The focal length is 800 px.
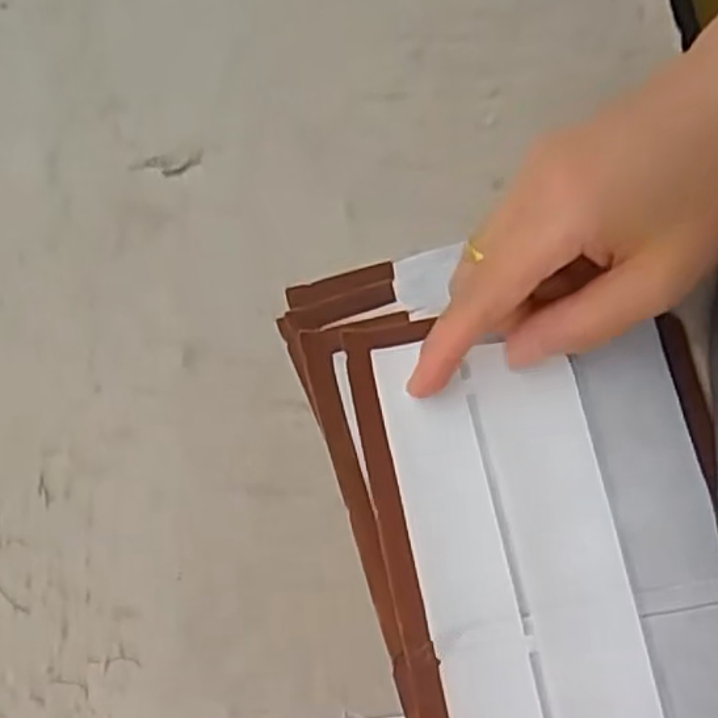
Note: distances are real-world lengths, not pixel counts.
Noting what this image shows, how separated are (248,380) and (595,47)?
0.634ft

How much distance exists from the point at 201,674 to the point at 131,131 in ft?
0.704

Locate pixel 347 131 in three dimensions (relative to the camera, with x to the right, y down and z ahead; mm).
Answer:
(-6, -84, 347)

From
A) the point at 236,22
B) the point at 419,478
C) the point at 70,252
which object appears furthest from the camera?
the point at 236,22

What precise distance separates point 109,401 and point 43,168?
0.332ft

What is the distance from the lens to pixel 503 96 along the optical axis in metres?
0.356

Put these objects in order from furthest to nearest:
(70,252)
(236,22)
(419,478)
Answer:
(236,22)
(70,252)
(419,478)

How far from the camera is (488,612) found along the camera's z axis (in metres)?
0.262

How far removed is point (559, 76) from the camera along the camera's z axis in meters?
0.357

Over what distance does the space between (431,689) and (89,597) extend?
124 millimetres

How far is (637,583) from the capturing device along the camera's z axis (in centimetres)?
27.0

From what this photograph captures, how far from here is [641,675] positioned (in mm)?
255

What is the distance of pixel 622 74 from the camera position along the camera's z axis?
1.162ft

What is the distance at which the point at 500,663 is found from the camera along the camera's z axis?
0.256 m

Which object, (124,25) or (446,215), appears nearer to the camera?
(446,215)

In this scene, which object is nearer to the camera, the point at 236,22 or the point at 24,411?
the point at 24,411

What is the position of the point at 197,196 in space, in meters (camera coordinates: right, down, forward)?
(-0.064, -0.059, 0.335)

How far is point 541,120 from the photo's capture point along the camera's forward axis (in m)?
0.351

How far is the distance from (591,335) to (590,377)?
27 mm

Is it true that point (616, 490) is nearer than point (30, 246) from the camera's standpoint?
Yes

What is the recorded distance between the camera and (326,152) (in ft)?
1.122

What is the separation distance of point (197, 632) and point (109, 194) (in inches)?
6.91

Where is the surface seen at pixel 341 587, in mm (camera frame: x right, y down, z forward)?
(-6, 80, 269)
